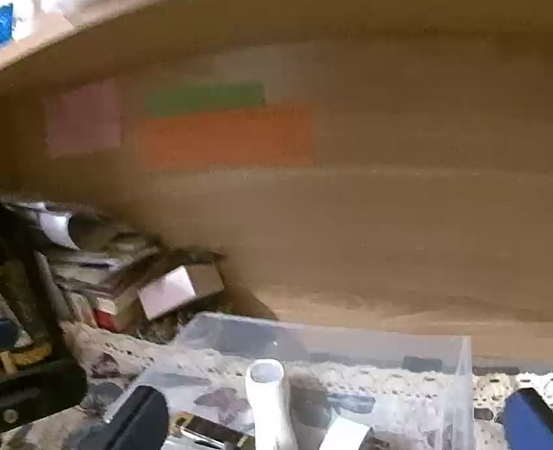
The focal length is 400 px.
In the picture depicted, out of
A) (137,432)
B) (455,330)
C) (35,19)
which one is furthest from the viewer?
(455,330)

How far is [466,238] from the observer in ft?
1.215

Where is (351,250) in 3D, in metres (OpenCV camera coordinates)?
(0.078, 0.027, 0.418)

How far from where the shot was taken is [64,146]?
505mm

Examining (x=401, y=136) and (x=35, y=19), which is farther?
(x=401, y=136)

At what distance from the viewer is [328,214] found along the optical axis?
1.357ft

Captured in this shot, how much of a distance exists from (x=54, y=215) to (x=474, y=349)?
481mm

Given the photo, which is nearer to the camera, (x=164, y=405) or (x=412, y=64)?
(x=164, y=405)

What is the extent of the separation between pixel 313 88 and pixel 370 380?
28.8 centimetres

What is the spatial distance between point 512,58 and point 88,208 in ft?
1.535

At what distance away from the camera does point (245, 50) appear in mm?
387

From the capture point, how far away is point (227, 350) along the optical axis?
400 mm

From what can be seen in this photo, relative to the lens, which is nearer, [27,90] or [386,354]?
[386,354]

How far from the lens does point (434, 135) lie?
353mm

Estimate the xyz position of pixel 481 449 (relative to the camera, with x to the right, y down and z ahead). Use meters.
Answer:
(0.165, 0.181, 0.261)

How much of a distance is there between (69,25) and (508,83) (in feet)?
1.145

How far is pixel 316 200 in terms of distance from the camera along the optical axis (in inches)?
16.31

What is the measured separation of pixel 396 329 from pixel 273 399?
0.585 feet

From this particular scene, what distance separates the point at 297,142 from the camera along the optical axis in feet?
1.316

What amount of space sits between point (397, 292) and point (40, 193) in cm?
52.8

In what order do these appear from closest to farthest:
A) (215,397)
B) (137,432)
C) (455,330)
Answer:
(137,432) < (215,397) < (455,330)

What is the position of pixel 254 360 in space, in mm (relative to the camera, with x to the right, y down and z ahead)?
(-25, 138, 400)

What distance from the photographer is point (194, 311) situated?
0.436 metres
